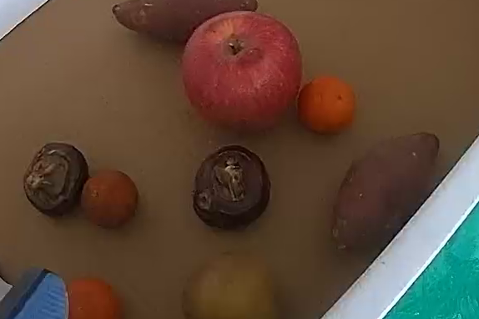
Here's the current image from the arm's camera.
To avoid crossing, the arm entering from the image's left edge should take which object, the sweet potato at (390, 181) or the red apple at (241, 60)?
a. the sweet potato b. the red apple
b

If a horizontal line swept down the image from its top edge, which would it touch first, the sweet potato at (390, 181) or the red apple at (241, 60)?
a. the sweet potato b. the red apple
b

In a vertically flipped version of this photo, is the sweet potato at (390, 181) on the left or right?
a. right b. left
a

